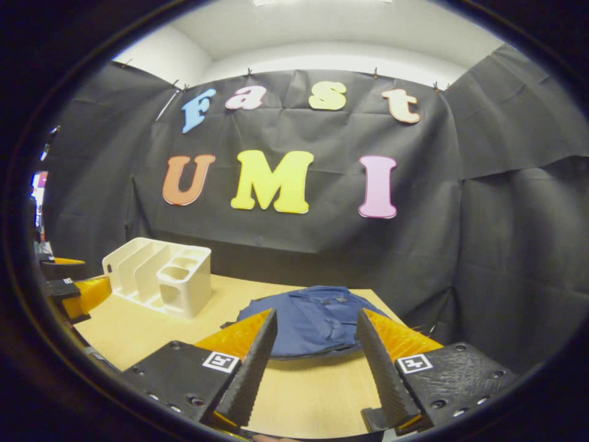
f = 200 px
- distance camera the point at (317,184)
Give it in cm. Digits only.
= 84.4
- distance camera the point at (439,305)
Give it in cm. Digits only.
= 69.0
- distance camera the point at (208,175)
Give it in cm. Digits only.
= 90.0
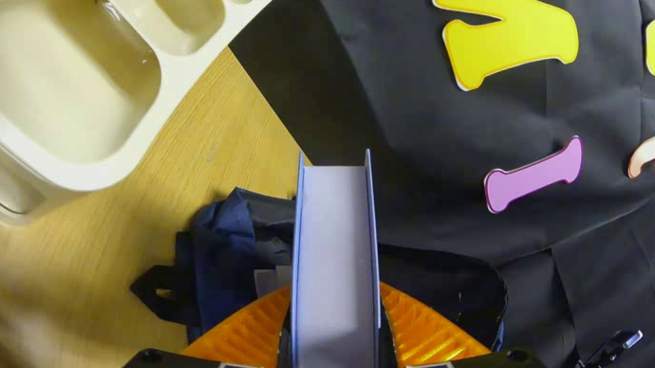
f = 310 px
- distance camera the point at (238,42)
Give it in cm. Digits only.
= 42.7
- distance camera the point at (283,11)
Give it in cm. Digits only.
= 37.8
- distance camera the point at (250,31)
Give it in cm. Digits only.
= 40.9
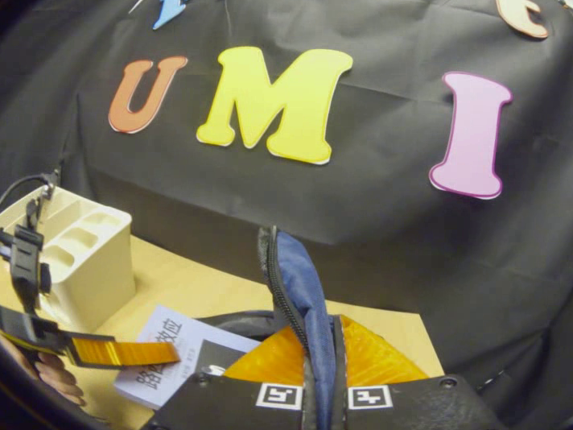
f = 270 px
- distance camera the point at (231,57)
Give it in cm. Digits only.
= 57.9
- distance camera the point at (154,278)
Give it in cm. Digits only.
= 57.2
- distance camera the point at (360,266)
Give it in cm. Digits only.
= 56.6
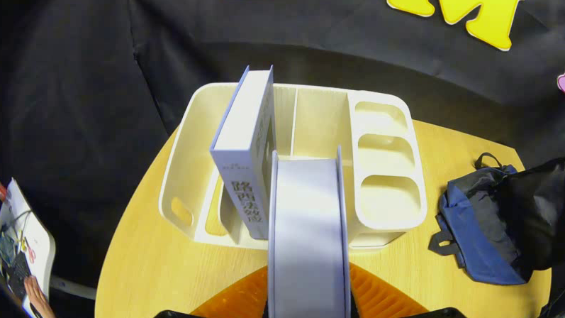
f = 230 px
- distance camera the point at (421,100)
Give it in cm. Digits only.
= 50.4
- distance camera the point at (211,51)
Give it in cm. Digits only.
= 53.5
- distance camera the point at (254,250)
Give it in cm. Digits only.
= 32.8
